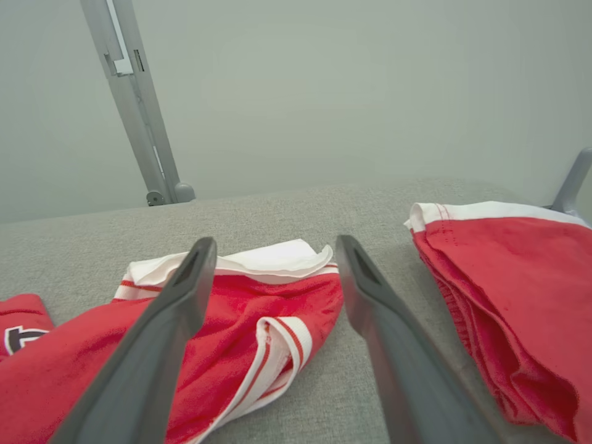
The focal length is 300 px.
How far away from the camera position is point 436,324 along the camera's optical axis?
0.205 m

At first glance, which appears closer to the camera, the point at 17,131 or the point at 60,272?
the point at 60,272

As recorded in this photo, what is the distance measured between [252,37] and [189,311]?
1.658 feet

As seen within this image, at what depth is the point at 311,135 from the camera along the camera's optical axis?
574 millimetres

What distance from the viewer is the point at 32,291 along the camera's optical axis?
0.696ft

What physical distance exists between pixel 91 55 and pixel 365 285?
0.564 m

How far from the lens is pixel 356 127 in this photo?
0.579 meters

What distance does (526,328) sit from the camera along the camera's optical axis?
145 mm

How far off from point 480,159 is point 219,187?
53.4cm

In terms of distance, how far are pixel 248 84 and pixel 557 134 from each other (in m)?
0.626

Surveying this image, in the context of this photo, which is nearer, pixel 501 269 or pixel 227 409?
pixel 227 409

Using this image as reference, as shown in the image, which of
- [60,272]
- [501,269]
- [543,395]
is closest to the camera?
[543,395]

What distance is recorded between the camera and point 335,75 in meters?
0.523

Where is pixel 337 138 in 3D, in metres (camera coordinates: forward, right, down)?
(0.585, 0.078, -0.158)

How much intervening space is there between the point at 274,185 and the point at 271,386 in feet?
1.625

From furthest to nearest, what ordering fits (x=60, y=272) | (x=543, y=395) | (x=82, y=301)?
(x=60, y=272) > (x=82, y=301) > (x=543, y=395)

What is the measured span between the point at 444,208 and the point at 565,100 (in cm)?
61.4

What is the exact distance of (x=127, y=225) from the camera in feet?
0.947

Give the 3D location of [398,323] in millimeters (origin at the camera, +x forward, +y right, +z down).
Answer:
(76, 25, 25)

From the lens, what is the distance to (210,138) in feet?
1.789

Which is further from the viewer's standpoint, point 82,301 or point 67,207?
point 67,207

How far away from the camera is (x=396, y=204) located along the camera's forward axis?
32.2 centimetres

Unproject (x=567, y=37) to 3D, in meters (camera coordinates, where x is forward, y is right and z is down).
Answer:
(0.546, 0.470, -0.319)
